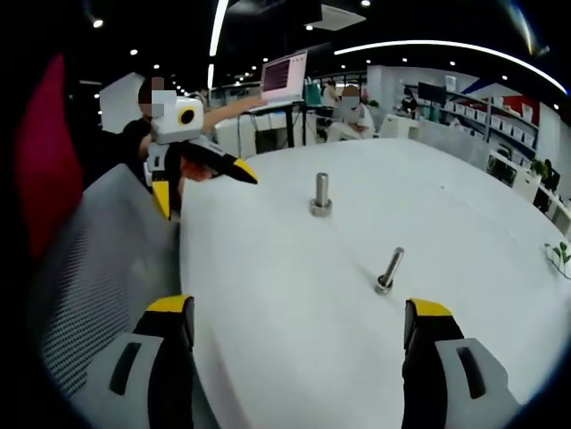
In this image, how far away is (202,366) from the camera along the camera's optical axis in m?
0.122

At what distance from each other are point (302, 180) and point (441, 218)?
314 mm

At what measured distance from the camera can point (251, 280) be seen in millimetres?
211

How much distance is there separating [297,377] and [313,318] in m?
0.063

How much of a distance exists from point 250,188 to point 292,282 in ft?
0.873

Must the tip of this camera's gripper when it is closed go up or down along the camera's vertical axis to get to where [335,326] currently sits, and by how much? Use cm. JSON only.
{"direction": "down", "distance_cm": 4.2}

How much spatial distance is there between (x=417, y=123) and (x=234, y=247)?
4.284 meters

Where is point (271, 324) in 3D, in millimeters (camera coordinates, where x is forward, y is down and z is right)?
(164, 104, -20)

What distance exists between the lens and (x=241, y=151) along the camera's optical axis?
1910mm

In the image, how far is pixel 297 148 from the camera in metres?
0.666

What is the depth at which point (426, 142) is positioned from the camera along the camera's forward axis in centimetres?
93.0

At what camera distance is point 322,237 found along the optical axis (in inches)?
10.49

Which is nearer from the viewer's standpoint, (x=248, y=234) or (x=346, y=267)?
(x=346, y=267)

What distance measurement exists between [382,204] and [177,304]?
351mm

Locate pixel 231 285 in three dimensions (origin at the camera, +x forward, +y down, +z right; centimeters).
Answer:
(20.5, 7.9, -7.1)

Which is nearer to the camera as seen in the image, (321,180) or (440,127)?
(321,180)

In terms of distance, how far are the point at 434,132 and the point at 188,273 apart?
54.12 inches

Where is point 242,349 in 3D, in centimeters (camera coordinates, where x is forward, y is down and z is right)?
(14.1, 12.2, -4.6)

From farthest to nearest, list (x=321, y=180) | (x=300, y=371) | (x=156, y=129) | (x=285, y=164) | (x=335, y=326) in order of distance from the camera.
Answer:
(x=285, y=164) → (x=321, y=180) → (x=156, y=129) → (x=335, y=326) → (x=300, y=371)

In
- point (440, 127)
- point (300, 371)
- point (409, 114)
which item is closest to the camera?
point (300, 371)

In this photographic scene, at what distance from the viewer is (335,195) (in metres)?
0.364

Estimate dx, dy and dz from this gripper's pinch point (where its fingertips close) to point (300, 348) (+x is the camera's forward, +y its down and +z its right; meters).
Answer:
(0.018, 0.056, 0.003)

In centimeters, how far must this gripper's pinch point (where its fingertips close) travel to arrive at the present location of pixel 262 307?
7.3

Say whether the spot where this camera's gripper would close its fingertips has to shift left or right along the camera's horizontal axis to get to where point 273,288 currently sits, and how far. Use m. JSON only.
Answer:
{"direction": "left", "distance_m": 0.025}

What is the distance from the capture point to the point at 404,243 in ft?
0.792

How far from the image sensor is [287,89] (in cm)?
72.2

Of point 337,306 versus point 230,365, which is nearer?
point 230,365
